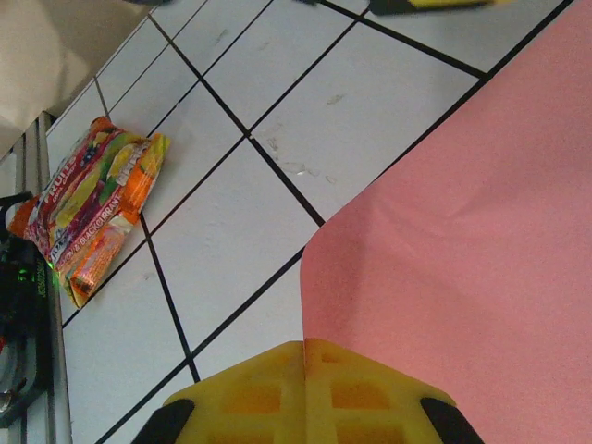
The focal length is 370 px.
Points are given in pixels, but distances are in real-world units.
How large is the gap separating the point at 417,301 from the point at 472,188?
51 millimetres

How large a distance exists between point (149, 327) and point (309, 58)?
0.197 metres

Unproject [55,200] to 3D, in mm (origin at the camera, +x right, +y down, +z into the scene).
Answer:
(-193, -21, 290)

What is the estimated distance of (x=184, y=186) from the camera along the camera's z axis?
0.256m

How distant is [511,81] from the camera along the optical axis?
0.515 ft

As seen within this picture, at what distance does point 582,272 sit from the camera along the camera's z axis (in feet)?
0.386

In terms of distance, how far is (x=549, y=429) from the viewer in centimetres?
10.7

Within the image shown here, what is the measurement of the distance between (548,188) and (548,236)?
0.019m

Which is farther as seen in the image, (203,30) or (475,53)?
(203,30)

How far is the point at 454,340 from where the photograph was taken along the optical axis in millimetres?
129

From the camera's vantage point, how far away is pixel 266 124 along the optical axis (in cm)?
23.4

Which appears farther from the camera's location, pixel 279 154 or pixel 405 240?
pixel 279 154

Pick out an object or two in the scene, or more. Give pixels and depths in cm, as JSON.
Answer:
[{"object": "pink paper", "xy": [462, 231], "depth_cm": 14.2}]

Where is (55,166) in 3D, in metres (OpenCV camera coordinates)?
(-0.267, -0.066, 0.403)

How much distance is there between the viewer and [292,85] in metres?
0.236

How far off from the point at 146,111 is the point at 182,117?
0.205 feet

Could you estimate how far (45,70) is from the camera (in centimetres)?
47.7

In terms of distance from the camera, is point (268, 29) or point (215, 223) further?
point (268, 29)
